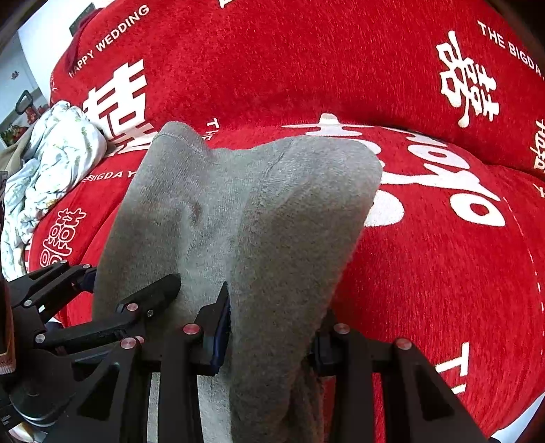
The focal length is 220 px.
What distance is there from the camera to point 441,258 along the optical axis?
0.161 meters

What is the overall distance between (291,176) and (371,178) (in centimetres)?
4.2

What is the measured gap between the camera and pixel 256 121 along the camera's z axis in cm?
41.6

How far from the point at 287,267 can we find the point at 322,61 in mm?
364

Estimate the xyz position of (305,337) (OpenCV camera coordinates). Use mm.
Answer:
(13, 44, 73)

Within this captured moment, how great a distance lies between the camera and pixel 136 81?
399 mm

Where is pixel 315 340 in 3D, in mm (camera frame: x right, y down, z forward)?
(17, 46, 74)

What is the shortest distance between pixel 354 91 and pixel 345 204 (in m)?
0.324

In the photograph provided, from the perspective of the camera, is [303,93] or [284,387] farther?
[303,93]

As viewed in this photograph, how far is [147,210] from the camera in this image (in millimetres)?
144

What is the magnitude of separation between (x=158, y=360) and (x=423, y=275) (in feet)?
0.671

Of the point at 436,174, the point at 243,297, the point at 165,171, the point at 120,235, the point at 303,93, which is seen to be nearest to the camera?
the point at 243,297

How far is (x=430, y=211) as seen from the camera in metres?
0.199

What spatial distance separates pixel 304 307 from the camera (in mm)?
78

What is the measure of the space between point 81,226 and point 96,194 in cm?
9.4

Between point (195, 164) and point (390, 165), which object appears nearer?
point (195, 164)

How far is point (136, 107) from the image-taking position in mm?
439

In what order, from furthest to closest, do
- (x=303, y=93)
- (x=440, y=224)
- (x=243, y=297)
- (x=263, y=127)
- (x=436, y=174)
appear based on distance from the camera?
1. (x=263, y=127)
2. (x=303, y=93)
3. (x=436, y=174)
4. (x=440, y=224)
5. (x=243, y=297)

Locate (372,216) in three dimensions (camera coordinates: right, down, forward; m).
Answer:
(0.103, -0.006, 0.206)

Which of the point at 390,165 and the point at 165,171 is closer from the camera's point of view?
the point at 165,171

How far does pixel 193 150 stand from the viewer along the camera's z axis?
187 mm

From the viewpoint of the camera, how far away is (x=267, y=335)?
76 mm

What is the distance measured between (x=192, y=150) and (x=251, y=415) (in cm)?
20.4
